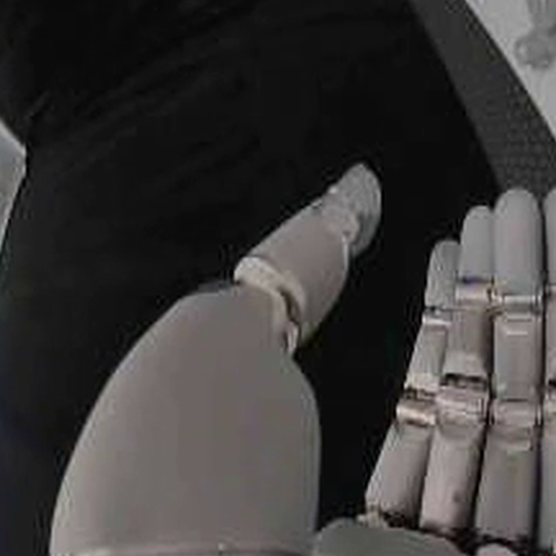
The depth of point (145, 96) is 123.4 centimeters.
Point (129, 171) lies at roughly 108.3 centimeters from the camera.
The camera is separated from point (325, 37) by 110.5 centimeters.
The straight-line distance between point (284, 158) and point (325, 37) is 45.4 centimeters.
The direct distance between point (145, 96) and point (258, 9) works out to 50.7 centimeters.
